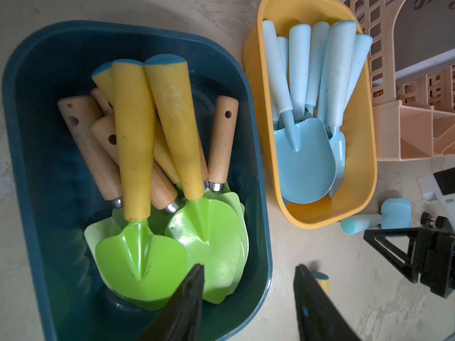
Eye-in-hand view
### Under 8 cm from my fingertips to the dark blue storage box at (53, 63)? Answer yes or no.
no

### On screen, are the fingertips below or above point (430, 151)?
below

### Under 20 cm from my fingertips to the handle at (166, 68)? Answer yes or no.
yes

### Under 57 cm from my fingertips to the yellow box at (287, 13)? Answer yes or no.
yes

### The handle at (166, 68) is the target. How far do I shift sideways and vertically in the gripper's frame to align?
5.0 cm left, then 8.5 cm up

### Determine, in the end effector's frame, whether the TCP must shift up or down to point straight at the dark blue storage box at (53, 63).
up

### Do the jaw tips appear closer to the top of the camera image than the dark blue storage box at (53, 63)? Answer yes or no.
no

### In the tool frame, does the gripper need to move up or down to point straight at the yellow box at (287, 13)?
up

